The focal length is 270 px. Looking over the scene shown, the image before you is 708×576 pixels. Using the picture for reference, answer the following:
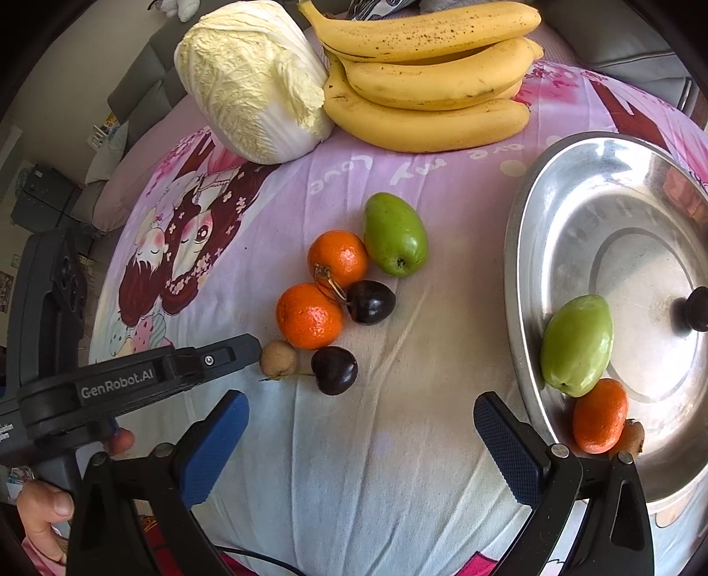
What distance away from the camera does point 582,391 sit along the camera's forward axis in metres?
0.088

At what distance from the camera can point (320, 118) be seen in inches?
7.50

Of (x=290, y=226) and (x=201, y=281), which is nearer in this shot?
(x=290, y=226)

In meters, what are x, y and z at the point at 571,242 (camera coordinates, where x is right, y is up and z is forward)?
(0.131, 0.043, 0.126)

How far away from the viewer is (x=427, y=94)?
13.7cm

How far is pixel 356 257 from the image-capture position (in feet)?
0.509

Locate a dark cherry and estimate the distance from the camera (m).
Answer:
[335,369], 0.146 m

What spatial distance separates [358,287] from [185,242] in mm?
255

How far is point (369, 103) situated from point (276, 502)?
0.303 m

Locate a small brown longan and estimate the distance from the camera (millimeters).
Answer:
(277,358), 156 millimeters

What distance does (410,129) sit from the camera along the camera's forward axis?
0.167m

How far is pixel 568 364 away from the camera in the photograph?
0.297 feet

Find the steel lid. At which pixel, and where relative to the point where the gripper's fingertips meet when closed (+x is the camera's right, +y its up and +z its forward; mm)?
(575,185), offset (140, 119, -9)

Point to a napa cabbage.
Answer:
(253, 79)

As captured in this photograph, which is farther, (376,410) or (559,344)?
(376,410)

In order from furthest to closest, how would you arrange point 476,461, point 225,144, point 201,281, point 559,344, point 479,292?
point 201,281 → point 225,144 → point 479,292 → point 476,461 → point 559,344

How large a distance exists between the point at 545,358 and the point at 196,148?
0.554 m

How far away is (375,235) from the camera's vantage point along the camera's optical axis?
0.488 ft

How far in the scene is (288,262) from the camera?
19.8 cm

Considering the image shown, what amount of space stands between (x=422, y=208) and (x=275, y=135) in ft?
0.444

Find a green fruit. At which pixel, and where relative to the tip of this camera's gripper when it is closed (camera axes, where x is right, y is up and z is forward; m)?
[394, 235], offset (0.018, 0.078, 0.013)

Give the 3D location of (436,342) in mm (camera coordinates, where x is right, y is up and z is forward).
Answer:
(43, -17, 146)
